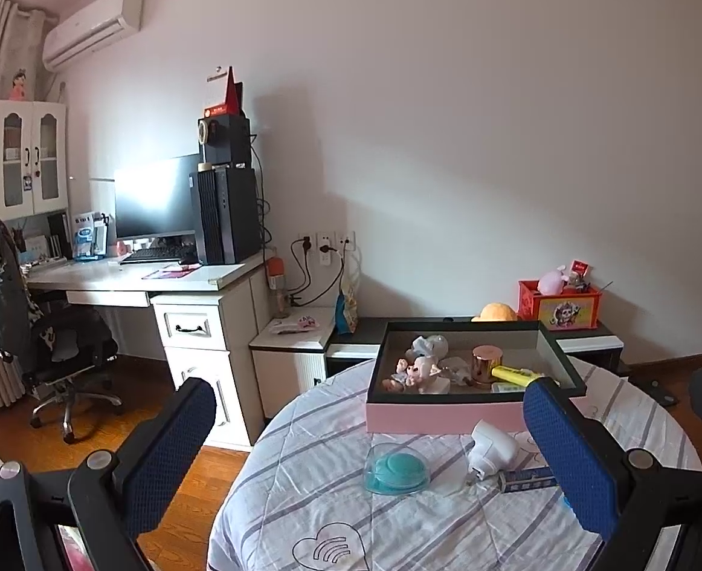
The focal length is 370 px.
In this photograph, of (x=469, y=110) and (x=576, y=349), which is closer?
(x=576, y=349)

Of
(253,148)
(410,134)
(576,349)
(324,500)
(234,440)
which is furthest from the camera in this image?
(253,148)

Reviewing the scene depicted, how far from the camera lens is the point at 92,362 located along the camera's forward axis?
143.1cm

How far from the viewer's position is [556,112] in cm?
131.6

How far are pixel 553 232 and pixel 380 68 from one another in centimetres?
103.7

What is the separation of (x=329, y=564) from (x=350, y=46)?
170.5cm

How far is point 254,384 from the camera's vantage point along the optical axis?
1.40 meters

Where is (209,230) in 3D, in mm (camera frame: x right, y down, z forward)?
(-534, -202, 1321)

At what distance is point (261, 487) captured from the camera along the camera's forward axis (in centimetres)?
34.9

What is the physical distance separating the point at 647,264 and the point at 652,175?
1.429ft

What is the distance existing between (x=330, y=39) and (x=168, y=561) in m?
2.08

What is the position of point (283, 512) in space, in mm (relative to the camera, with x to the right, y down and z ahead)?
(-69, 223, 315)

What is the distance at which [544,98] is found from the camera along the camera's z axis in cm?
131.1

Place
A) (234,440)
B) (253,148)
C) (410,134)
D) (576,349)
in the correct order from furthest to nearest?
(253,148)
(410,134)
(234,440)
(576,349)

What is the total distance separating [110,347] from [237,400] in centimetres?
81.8

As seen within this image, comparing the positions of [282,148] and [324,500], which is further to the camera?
[282,148]

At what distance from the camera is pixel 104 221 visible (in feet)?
5.79

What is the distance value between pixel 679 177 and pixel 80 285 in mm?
2841

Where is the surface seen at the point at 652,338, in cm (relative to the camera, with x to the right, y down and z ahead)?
(158.6, 29.8, 147.6)

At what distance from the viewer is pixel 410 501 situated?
0.32m

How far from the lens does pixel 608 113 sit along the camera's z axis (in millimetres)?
1266

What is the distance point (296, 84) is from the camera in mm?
1461

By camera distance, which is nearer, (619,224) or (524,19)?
(524,19)
